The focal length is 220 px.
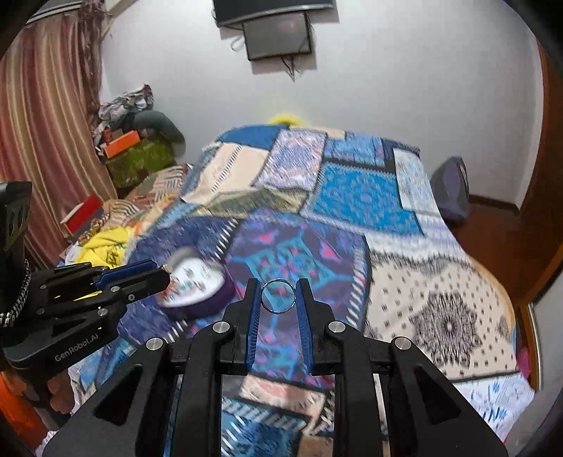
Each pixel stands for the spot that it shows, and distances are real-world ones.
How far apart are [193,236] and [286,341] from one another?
221 millimetres

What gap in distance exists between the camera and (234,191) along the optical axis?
0.554 metres

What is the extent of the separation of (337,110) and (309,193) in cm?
99.7

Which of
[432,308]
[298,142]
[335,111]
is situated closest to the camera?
[432,308]

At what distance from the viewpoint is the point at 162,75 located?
1207 millimetres

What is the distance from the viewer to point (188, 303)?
227 millimetres

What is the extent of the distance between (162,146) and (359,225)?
1.680 meters

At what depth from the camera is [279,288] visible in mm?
258

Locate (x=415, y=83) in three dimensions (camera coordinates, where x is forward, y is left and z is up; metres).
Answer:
(0.869, -0.845, 0.897)

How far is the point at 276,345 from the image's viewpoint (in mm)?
221

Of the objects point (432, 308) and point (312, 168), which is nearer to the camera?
point (432, 308)

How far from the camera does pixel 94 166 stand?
1.270m

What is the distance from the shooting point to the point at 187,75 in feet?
3.911

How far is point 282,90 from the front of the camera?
46.18 inches

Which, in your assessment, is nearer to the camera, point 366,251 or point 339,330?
point 339,330

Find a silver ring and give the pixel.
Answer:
(278, 296)

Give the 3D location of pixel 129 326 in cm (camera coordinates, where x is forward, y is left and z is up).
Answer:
(22.9, 19.9, -12.8)

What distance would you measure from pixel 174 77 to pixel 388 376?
187.1 centimetres
